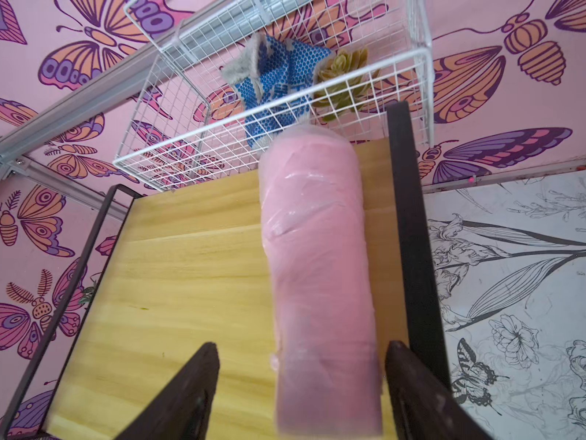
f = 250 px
With two side-by-side cameras at this spot, which would have the smaller pixel offset between views: the pink roll at x=327, y=402 or the succulent at x=347, y=61? Answer: the succulent
Of the succulent at x=347, y=61 and the pink roll at x=327, y=402, is the succulent at x=347, y=61 the one that isn't nearer the camera? Answer: yes
